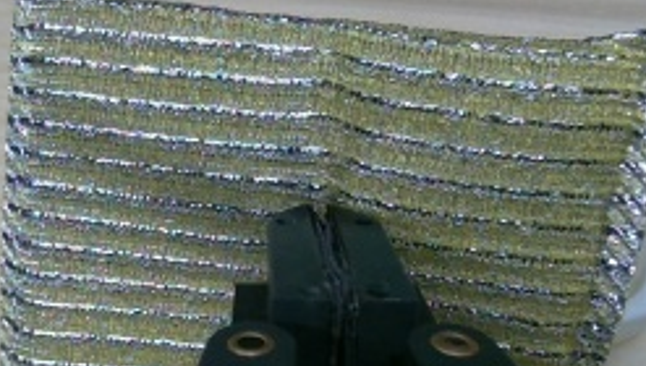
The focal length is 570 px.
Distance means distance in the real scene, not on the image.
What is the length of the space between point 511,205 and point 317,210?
3.5cm

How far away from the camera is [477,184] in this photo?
10.3cm

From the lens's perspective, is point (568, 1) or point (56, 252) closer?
point (56, 252)

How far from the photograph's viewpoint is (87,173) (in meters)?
0.106

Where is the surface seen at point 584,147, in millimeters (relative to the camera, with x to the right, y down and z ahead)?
(44, -6, 102)

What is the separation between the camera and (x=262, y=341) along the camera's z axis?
0.239 feet

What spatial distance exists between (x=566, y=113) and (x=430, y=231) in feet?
0.099

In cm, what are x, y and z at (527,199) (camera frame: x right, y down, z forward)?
(3.5, 0.3, 10.3)

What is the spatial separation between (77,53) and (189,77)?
20 mm

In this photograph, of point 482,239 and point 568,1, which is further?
point 568,1

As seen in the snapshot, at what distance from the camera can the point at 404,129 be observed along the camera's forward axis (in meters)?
0.103

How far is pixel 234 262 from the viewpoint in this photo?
0.368ft

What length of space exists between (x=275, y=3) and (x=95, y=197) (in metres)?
0.159

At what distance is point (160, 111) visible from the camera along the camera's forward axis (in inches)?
4.07

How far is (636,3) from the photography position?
0.692 ft

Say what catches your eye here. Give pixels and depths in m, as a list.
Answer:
- cloth (239,142): 0.106 m

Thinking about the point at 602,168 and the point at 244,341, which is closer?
the point at 244,341

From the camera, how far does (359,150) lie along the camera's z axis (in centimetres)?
10.6
